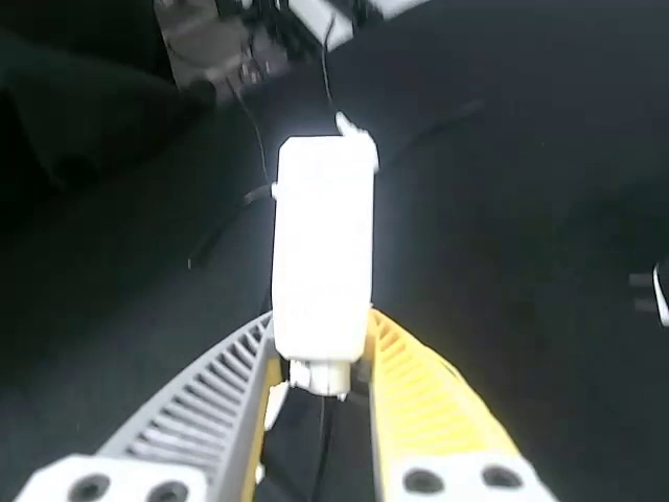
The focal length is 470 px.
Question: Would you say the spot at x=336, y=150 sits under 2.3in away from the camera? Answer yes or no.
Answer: No

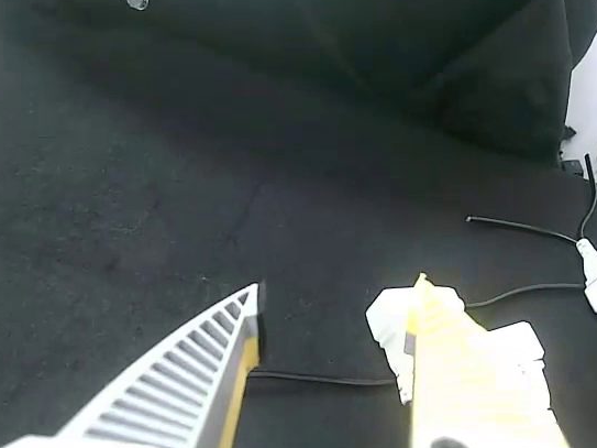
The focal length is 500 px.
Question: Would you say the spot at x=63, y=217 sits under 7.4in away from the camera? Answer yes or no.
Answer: No

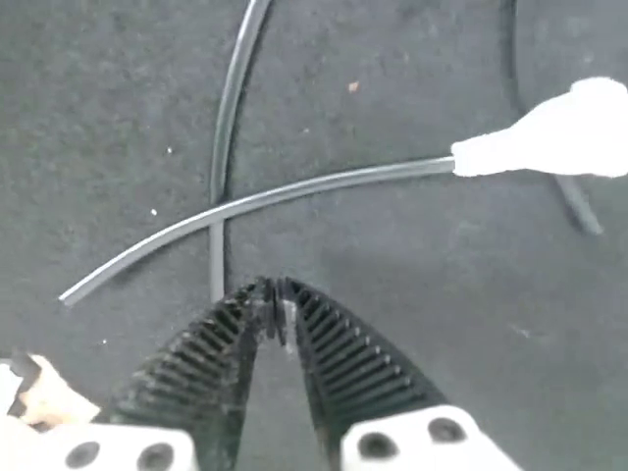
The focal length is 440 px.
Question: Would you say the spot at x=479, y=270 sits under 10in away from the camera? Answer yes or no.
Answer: Yes

